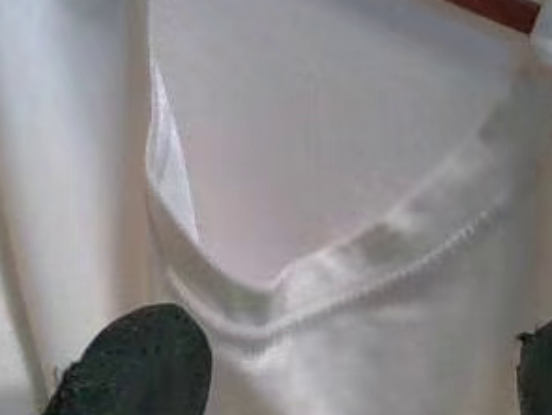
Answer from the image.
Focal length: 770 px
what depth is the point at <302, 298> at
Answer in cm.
24.7 centimeters

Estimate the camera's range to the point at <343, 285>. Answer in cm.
24.2 centimeters

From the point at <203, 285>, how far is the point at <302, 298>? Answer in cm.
3.5 centimeters

